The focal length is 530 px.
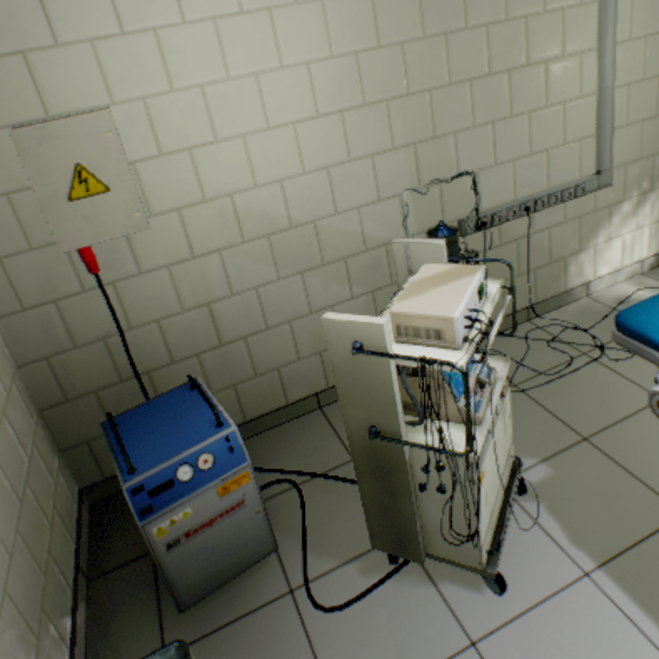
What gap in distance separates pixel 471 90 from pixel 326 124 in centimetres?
85

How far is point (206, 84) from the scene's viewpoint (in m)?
2.22

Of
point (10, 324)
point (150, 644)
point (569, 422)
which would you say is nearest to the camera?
point (150, 644)

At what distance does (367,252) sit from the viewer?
2883 millimetres

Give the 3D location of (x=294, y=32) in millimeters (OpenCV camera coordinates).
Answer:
(-158, -1342, 2259)

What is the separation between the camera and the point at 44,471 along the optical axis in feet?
7.93

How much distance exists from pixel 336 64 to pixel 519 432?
2009 millimetres

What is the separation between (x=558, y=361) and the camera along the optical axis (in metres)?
3.13

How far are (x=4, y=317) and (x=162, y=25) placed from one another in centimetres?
142

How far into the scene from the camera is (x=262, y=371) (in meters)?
2.95

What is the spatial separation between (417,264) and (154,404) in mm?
1232

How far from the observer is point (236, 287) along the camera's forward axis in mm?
2687

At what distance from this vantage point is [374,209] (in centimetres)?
279

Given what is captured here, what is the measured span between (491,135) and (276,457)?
2.11m

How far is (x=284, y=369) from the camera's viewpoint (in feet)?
9.85

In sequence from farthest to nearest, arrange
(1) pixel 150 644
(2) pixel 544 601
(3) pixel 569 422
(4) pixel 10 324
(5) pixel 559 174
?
(5) pixel 559 174 > (3) pixel 569 422 > (4) pixel 10 324 > (1) pixel 150 644 > (2) pixel 544 601

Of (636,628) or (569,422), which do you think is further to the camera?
(569,422)

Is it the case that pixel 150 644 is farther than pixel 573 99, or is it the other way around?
pixel 573 99

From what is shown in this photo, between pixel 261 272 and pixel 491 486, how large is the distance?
144 cm

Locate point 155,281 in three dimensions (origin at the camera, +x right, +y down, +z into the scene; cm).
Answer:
(-82, -24, 252)

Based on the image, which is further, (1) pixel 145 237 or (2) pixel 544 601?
(1) pixel 145 237

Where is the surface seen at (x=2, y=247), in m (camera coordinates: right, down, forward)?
(-1.36, -0.35, 2.23)

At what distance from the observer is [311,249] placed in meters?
2.75
